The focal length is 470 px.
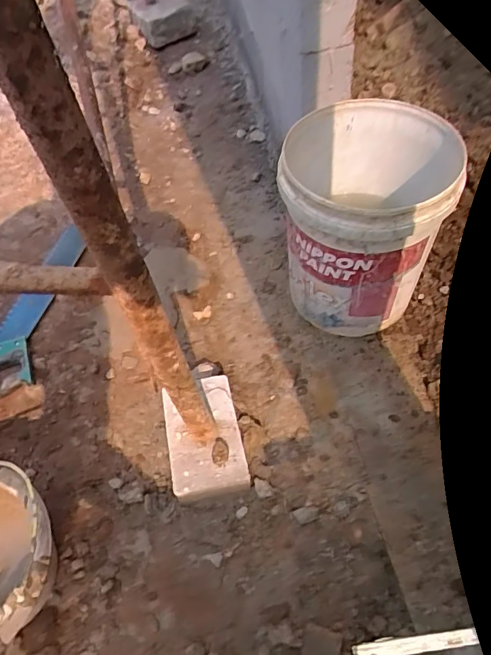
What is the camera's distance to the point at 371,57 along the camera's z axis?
1.620 metres

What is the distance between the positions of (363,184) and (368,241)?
329mm

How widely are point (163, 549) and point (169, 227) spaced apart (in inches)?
32.19

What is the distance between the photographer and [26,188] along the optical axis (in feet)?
4.590

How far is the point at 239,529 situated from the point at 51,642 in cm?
34.2

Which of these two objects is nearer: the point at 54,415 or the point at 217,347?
the point at 54,415

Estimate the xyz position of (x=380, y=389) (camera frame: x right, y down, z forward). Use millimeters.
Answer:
(283, 130, 994)

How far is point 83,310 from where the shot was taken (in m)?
1.155

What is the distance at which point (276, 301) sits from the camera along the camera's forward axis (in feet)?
3.762

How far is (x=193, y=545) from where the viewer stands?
33.52 inches

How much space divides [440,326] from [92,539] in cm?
83.8

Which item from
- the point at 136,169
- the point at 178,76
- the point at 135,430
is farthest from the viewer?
the point at 178,76

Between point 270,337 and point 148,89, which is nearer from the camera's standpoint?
point 270,337

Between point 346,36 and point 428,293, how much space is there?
573mm

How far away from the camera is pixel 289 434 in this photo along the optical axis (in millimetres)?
958

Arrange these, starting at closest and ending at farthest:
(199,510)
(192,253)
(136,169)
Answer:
(199,510) → (192,253) → (136,169)

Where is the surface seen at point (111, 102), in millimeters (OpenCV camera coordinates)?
(-508, -856, 1795)

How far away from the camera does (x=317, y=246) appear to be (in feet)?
2.797

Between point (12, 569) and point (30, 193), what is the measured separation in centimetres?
102.9

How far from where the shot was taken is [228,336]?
110.6cm

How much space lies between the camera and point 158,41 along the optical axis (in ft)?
6.449

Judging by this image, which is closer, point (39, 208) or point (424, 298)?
point (424, 298)

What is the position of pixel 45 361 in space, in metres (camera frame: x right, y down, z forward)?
(-0.448, 0.077, 1.058)
